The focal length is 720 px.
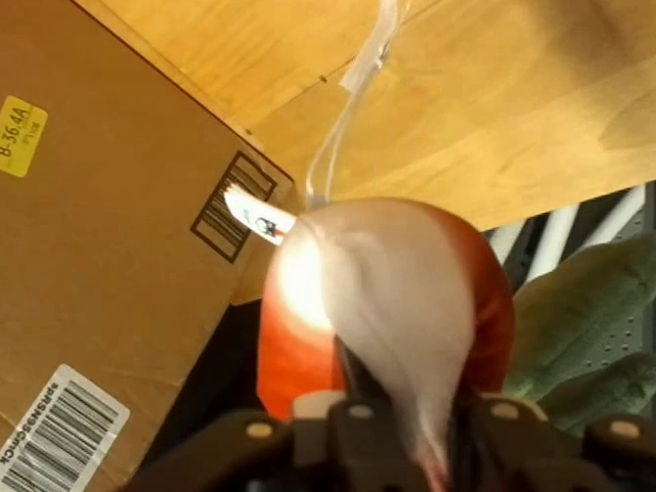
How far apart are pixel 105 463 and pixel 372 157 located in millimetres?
254

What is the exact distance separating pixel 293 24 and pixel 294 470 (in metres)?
0.342

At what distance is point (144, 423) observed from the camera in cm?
40.1

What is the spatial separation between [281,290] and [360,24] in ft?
0.870

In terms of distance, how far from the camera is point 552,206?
45.5cm

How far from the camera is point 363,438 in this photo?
0.119 metres

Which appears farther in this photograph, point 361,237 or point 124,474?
point 124,474

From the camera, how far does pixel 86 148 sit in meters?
0.435

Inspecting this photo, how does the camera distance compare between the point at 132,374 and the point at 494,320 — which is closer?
the point at 494,320

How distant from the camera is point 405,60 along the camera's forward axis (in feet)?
1.337

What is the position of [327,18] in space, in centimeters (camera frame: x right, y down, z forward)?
(-0.1, -12.6, 40.5)

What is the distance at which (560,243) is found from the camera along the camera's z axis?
1.060m

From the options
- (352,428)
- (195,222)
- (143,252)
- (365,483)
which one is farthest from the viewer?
(195,222)

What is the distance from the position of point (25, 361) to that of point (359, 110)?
0.246m

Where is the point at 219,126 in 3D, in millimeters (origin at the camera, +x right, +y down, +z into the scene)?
(-76, -83, 500)

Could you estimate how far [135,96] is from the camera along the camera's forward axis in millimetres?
467

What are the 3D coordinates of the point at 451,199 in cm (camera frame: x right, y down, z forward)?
(8.0, -3.0, 48.4)

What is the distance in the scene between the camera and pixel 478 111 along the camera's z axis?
1.371 ft

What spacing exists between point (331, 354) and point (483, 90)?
0.927 ft

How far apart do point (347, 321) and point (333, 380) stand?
1.4 cm

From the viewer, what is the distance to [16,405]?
0.364 metres

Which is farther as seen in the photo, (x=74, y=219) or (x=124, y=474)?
(x=74, y=219)

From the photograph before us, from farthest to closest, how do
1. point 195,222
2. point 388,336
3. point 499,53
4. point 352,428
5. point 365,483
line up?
point 195,222 > point 499,53 > point 388,336 > point 352,428 > point 365,483
